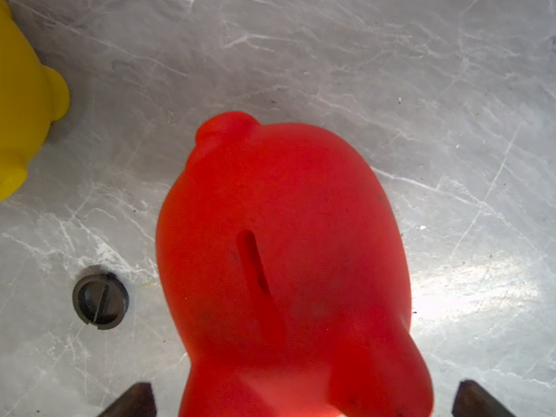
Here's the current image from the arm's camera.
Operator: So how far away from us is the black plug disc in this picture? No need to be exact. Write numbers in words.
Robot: Eight inches.
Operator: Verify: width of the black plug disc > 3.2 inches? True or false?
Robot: False.
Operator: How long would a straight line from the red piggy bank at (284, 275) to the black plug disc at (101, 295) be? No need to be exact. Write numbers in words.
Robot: Seven inches.
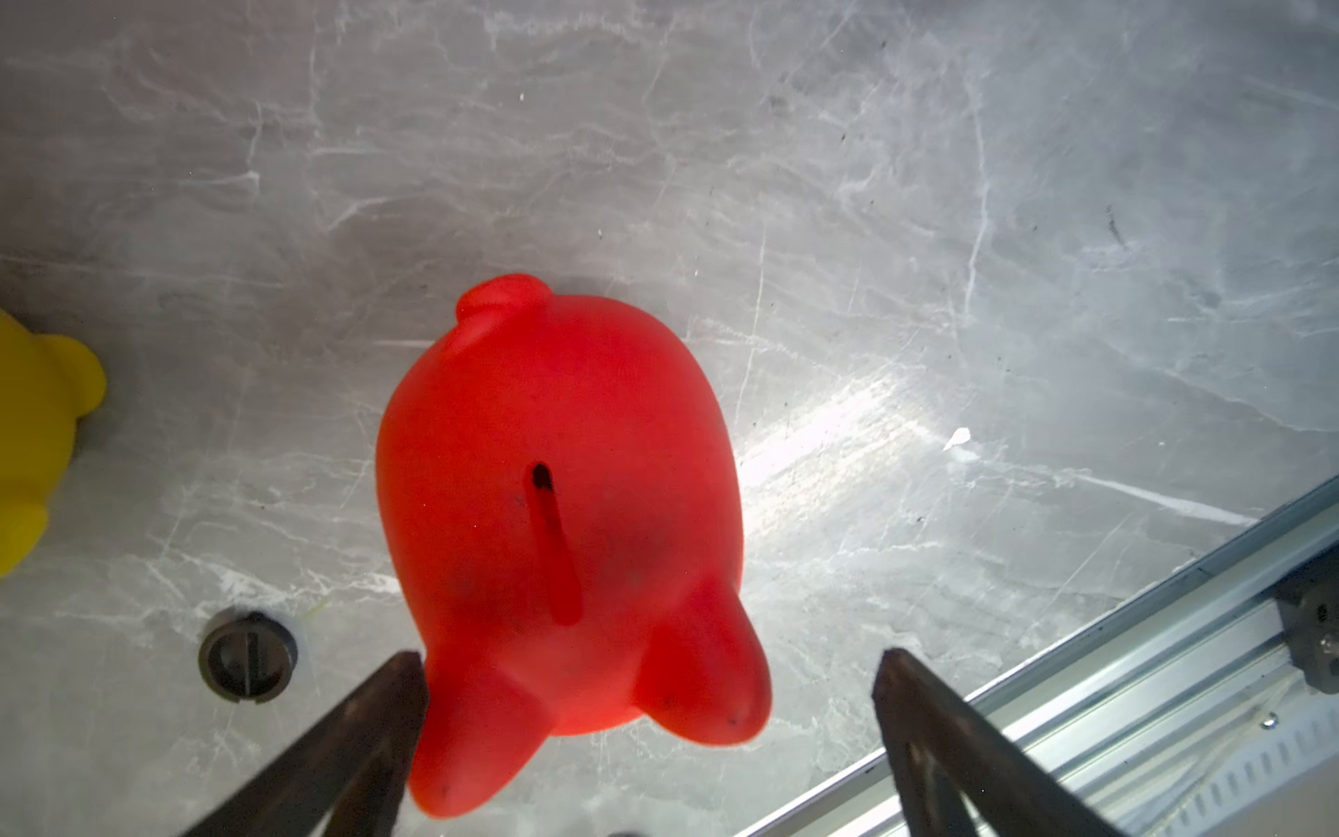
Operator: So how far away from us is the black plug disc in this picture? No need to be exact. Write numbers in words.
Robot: Eight inches.
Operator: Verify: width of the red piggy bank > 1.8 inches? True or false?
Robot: True.
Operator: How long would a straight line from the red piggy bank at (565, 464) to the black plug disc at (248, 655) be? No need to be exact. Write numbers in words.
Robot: Eight inches.
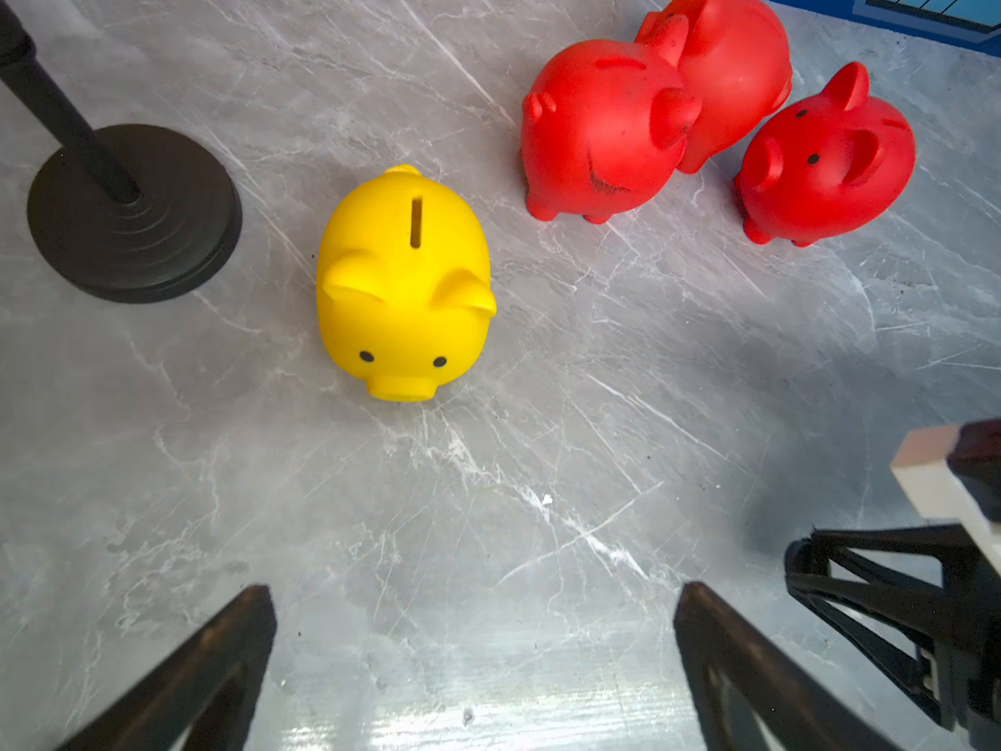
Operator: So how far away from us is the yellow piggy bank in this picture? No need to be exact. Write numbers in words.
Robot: Eight inches.
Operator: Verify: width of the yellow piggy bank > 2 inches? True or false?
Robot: True.
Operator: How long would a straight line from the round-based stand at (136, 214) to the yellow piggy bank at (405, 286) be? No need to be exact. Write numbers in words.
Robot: Seven inches.
